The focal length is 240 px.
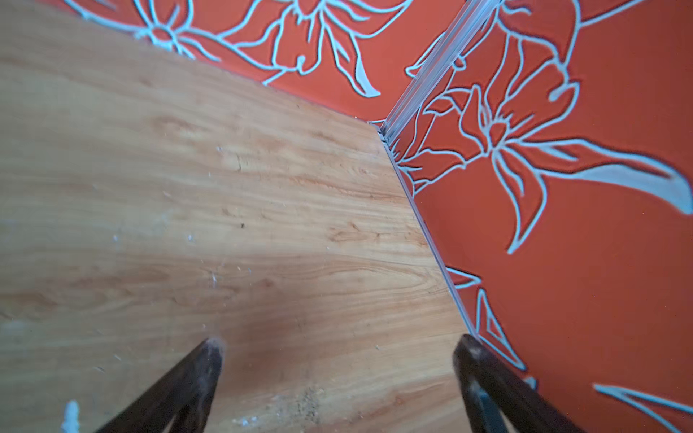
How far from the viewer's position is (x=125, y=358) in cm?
15.7

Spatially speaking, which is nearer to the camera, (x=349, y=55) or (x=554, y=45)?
(x=554, y=45)

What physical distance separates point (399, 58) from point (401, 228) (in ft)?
1.074

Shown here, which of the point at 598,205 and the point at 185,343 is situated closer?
the point at 185,343

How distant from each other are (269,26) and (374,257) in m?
0.378

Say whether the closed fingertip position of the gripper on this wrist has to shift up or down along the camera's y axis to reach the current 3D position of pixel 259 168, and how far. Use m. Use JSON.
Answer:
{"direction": "up", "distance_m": 0.099}

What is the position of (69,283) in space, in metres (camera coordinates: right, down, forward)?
(-0.183, 0.047, 0.165)

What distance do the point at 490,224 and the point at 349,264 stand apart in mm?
256

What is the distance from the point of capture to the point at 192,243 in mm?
217

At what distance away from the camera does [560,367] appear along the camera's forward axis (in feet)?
1.001

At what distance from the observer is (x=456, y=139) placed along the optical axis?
0.460 meters

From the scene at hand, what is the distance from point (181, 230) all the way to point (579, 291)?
1.480 ft

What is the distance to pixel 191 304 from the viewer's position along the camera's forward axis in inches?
7.54

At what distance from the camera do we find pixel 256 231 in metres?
0.255

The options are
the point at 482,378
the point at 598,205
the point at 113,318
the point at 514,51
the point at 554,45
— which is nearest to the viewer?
the point at 482,378

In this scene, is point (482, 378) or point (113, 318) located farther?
point (113, 318)

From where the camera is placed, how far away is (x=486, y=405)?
8.0 cm

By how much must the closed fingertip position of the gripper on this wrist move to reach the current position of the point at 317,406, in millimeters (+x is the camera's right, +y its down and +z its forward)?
(-15, 97, 99)

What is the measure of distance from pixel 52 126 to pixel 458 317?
0.479 metres

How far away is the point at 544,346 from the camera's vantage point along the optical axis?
1.049 ft

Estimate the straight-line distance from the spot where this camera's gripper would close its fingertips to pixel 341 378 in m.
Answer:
0.148

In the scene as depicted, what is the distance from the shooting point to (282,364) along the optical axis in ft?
0.649

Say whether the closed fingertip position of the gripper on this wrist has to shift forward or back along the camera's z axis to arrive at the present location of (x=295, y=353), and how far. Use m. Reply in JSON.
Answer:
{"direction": "forward", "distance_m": 0.113}

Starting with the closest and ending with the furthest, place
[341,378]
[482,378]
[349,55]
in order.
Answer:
1. [482,378]
2. [341,378]
3. [349,55]

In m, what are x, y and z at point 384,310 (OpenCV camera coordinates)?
(0.053, 0.108, 0.276)

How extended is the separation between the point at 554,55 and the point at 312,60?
0.372 m

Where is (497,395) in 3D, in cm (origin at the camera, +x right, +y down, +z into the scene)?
(4.7, 5.1, 7.1)
